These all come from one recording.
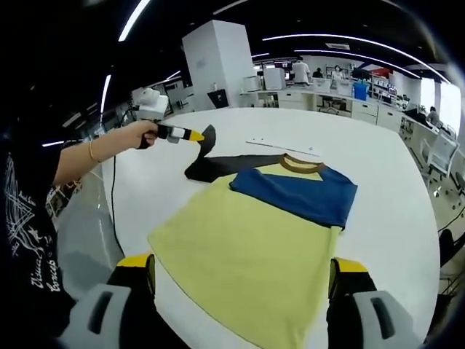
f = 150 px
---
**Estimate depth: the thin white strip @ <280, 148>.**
~51.7 cm

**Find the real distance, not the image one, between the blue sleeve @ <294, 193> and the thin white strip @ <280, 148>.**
~23.9 cm

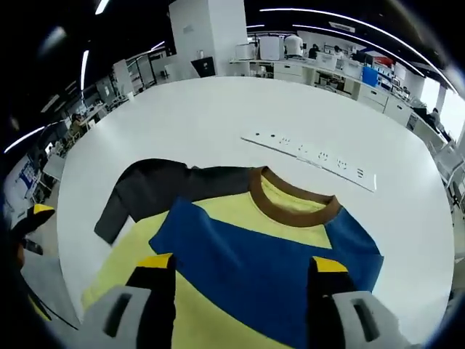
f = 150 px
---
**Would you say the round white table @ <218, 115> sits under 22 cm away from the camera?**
no

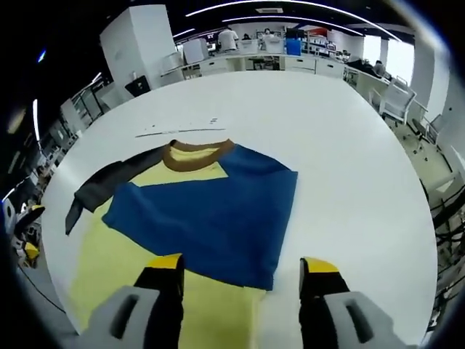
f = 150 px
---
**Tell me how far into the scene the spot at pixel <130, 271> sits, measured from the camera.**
~14.5 cm

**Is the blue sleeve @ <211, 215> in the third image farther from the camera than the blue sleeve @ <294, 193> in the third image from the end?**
no

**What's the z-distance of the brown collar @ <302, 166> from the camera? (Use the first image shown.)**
~39.8 cm

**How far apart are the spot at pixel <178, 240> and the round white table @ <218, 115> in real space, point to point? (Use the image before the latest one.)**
~35.5 cm

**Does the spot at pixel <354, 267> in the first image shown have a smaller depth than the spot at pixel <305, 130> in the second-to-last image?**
yes

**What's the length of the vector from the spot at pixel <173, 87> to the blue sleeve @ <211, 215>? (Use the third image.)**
~87.6 cm

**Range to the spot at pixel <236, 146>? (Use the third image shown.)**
~24.6 cm

